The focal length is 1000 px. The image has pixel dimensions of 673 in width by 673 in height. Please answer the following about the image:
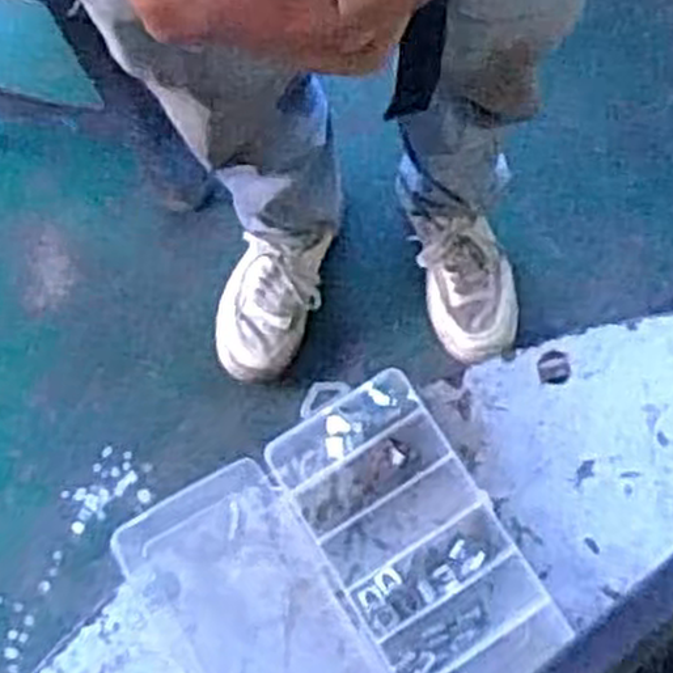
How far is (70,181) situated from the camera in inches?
50.39

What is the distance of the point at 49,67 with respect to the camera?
120.8cm

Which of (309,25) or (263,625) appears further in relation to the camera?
(263,625)

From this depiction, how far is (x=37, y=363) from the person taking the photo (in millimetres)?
1248

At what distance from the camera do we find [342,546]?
0.664 m

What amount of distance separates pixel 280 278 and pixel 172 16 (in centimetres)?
92.0

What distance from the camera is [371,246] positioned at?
4.106 ft

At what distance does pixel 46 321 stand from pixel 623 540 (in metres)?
0.818

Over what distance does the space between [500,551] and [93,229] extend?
0.790 m

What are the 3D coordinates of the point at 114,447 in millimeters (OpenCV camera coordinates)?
(-271, 130, 1237)

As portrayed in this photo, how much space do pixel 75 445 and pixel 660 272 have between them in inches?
29.91

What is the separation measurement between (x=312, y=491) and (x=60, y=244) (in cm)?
72.5

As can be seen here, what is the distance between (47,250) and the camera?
1.269 m

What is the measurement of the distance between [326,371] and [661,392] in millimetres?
600

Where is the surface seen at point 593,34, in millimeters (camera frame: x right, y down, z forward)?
(337, -399, 1296)

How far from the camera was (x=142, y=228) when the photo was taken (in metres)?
1.257

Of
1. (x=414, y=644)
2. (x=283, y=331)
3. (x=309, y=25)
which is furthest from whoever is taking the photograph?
(x=283, y=331)

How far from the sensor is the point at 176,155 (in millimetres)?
1253

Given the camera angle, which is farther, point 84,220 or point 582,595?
point 84,220

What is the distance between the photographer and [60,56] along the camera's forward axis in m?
1.210

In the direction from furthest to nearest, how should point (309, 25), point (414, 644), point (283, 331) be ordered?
point (283, 331) → point (414, 644) → point (309, 25)

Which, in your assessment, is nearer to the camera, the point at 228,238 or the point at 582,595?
the point at 582,595

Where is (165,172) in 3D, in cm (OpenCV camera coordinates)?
(-21.8, -21.1, 125.3)
